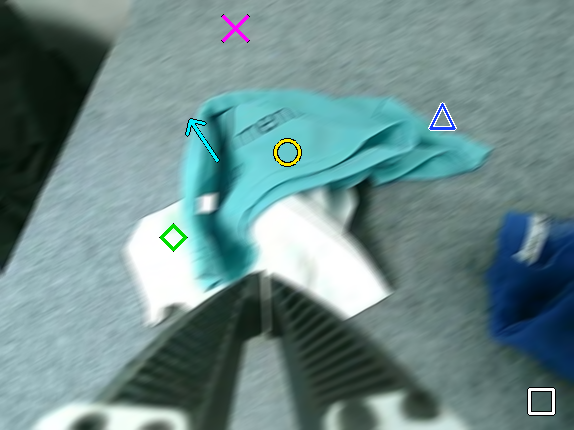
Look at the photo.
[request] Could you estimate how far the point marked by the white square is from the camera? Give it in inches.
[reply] 10.4 in
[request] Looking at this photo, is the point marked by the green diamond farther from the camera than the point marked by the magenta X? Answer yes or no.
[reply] no
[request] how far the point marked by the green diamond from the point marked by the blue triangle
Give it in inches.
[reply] 10.2 in
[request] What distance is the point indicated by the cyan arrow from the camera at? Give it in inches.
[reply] 17.5 in
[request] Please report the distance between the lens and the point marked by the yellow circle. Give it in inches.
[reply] 11.5 in
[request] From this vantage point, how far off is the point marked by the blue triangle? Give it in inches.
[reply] 14.2 in
